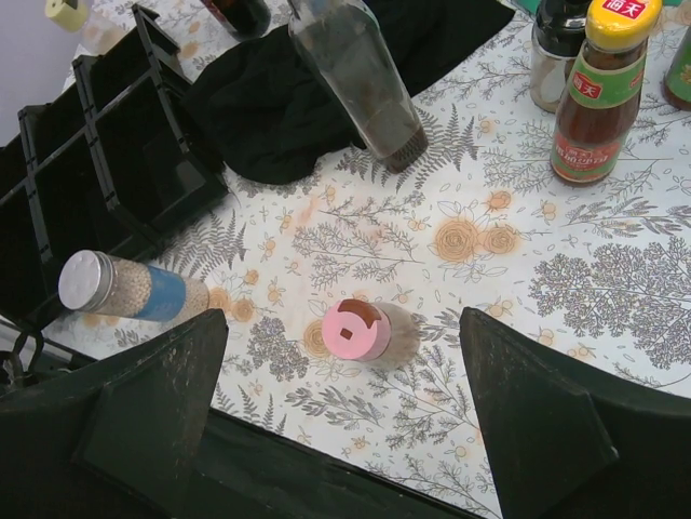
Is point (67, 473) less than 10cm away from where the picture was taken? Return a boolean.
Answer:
true
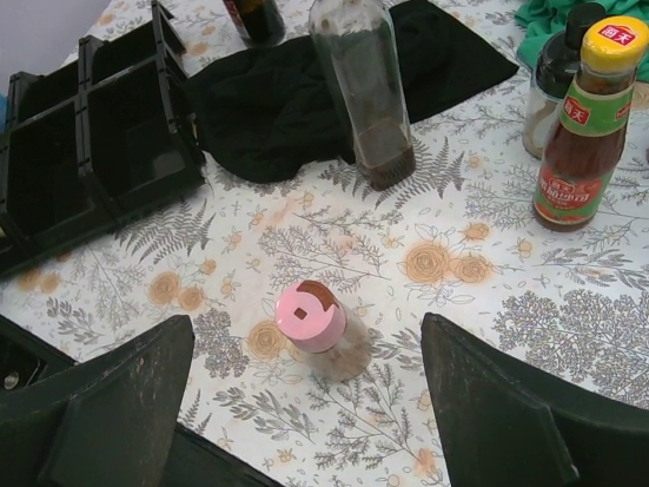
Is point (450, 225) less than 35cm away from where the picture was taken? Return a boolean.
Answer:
false
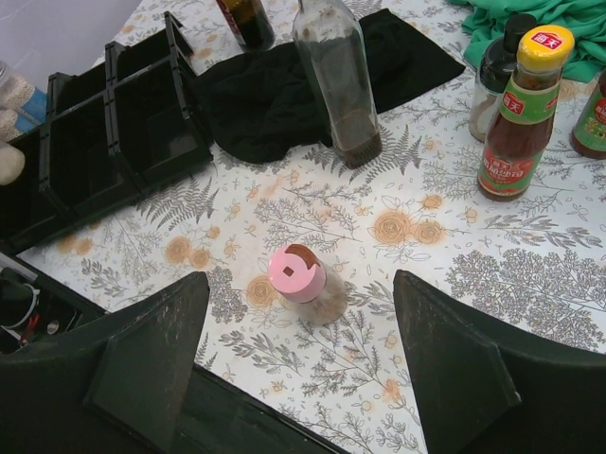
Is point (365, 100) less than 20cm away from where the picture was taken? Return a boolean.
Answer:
false
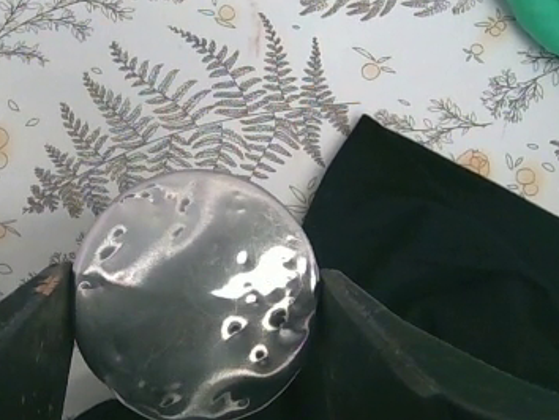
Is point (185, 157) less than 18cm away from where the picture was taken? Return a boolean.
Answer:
false
